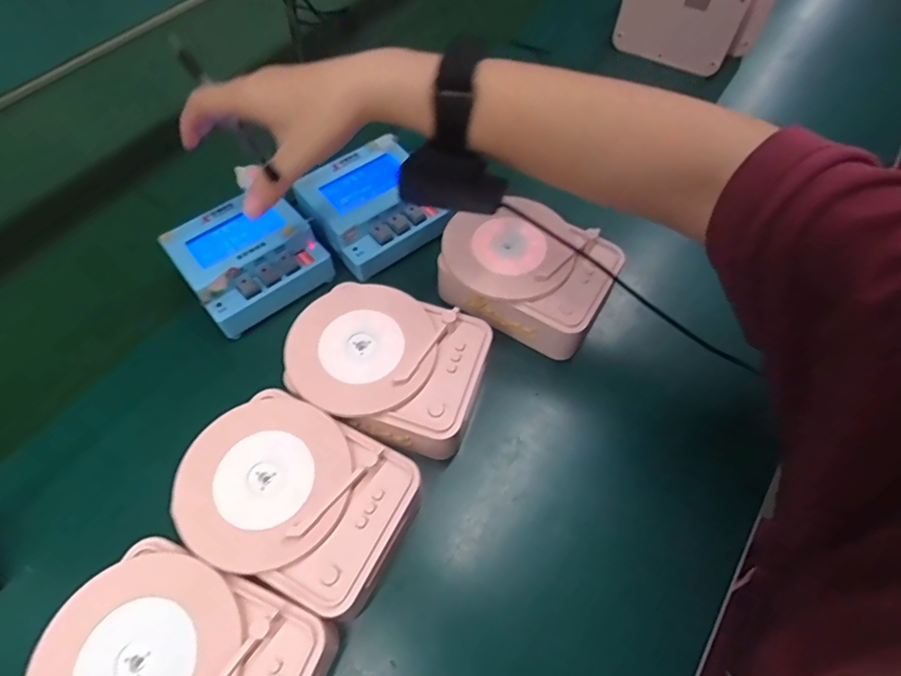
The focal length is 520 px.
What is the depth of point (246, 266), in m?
0.41
